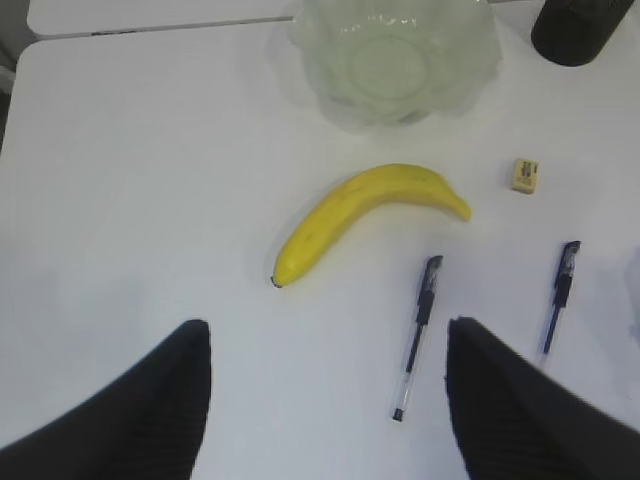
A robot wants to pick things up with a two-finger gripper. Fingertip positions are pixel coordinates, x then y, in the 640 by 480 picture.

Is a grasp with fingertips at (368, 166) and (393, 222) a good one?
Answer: Yes

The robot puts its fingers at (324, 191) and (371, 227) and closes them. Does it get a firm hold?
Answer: Yes

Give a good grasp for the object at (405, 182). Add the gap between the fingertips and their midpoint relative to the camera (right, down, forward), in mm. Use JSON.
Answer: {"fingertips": [[326, 178], [372, 243]], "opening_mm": 82, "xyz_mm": [27, -14, 478]}

